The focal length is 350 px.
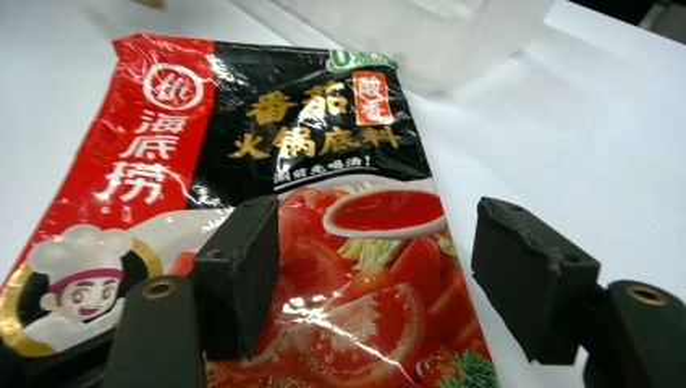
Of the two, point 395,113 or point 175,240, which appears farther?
point 395,113

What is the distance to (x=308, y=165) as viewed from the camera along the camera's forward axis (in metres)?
0.144

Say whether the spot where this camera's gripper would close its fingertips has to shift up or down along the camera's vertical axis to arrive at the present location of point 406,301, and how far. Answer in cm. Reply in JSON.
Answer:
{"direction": "down", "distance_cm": 2.5}

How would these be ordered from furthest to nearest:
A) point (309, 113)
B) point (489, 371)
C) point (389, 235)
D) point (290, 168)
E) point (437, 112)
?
point (437, 112) > point (309, 113) > point (290, 168) > point (389, 235) > point (489, 371)

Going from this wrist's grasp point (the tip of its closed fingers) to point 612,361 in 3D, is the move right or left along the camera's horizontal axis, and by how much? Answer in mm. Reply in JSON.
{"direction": "right", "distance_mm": 38}

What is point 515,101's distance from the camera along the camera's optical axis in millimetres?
230

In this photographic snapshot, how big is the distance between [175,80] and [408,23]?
128 millimetres

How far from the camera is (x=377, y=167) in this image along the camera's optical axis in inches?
5.66

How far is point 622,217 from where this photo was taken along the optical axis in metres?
0.173

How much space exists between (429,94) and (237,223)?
182 mm

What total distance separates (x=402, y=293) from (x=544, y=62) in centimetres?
24.6

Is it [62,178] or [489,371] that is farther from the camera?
[62,178]

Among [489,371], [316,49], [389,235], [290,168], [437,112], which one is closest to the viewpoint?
[489,371]

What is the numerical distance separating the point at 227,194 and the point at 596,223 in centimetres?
17.1

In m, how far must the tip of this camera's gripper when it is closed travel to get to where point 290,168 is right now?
0.047

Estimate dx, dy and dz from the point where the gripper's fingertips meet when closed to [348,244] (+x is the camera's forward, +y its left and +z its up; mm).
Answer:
(1, 7, -10)

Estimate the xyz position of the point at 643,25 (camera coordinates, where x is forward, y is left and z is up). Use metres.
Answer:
(1.233, -1.059, 0.596)

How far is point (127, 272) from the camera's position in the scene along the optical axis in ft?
0.344

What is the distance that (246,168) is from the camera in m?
0.143

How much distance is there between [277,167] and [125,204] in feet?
0.183

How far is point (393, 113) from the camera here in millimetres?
169

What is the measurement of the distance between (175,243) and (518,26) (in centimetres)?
24.2

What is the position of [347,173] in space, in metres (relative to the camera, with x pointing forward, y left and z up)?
(0.140, -0.002, 0.008)

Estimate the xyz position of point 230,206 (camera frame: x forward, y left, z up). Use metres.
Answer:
(0.129, 0.041, -0.005)

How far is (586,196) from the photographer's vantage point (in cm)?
18.1

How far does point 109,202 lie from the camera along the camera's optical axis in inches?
4.63

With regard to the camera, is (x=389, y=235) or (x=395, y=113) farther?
(x=395, y=113)
